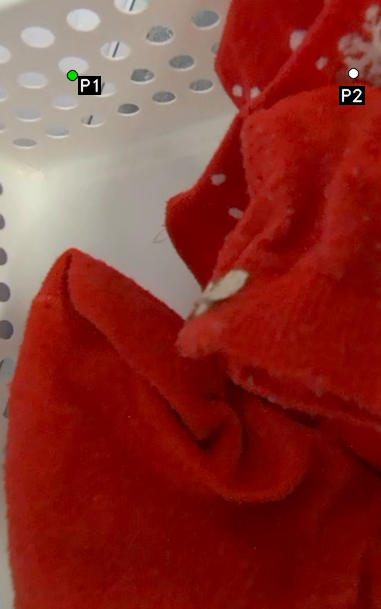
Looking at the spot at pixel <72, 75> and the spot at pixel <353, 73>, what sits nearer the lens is the spot at pixel <353, 73>.
